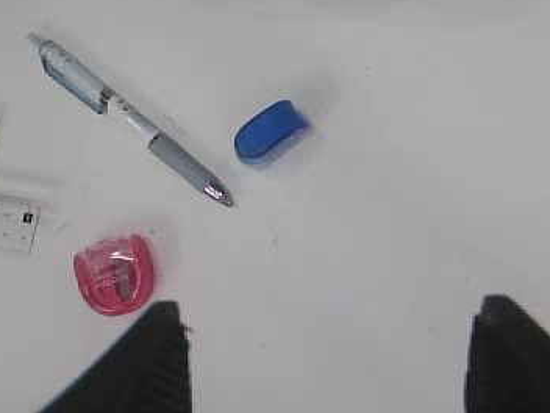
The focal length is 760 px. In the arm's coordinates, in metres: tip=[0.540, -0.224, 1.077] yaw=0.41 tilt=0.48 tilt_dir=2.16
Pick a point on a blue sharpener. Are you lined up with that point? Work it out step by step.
Blue sharpener: at (277, 127)
Going straight down, the gripper lands at: (363, 229)
Gap right in the image ≈ -0.044 m
Gap up in the image ≈ 0.053 m
Image right, in the arm's axes = (cos(yaw), sin(yaw)) = (cos(0.41), sin(0.41)) = (0.917, 0.399)
Image up, in the arm's axes = (-sin(yaw), cos(yaw)) = (-0.399, 0.917)
Move = gap right · image right + gap up · image up = -0.044 · (0.917, 0.399) + 0.053 · (-0.399, 0.917) = (-0.061, 0.031) m
Goal = tip + move = (0.540, -0.224) + (-0.061, 0.031) = (0.479, -0.193) m
Distance to move = √((-0.061)² + 0.031²) = 0.068 m
Lined up (within 0.02 m)? 0.068 ≥ 0.02, so no
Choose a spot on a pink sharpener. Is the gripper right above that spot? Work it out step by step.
Pink sharpener: at (114, 271)
Going straight down, the gripper lands at: (363, 229)
Gap right in the image ≈ -0.131 m
Gap up in the image ≈ -0.021 m
Image right, in the arm's axes = (cos(yaw), sin(yaw)) = (cos(0.41), sin(0.41)) = (0.917, 0.399)
Image up, in the arm's axes = (-sin(yaw), cos(yaw)) = (-0.399, 0.917)
Move = gap right · image right + gap up · image up = -0.131 · (0.917, 0.399) + (-0.021) · (-0.399, 0.917) = (-0.112, -0.072) m
Goal = tip + move = (0.540, -0.224) + (-0.112, -0.072) = (0.428, -0.296) m
Distance to move = √((-0.112)² + (-0.072)²) = 0.133 m
Lined up (within 0.02 m)? 0.133 ≥ 0.02, so no
